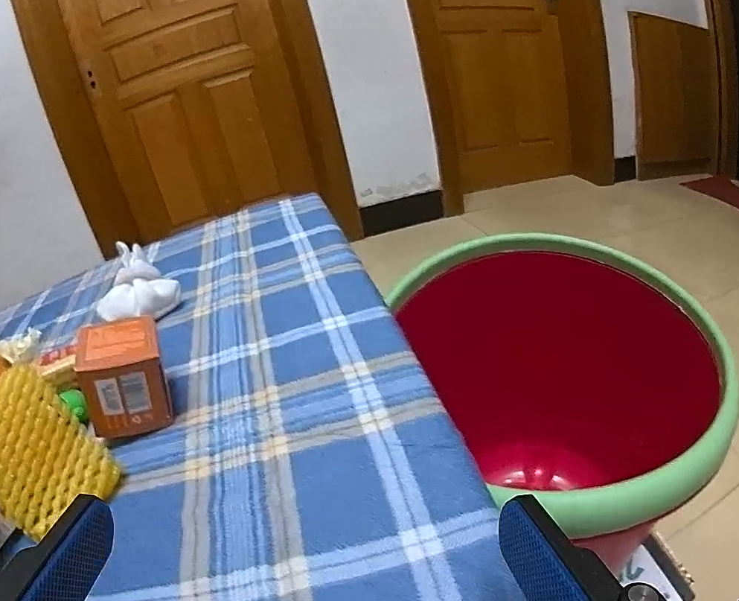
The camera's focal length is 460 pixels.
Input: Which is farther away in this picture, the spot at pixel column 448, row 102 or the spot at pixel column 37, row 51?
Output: spot at pixel column 448, row 102
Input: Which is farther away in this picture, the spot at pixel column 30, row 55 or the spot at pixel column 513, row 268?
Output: spot at pixel column 30, row 55
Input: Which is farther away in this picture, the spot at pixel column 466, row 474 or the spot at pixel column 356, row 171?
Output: spot at pixel column 356, row 171
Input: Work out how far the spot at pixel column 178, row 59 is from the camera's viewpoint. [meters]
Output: 1.486
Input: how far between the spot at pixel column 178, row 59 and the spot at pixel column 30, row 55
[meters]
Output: 0.568
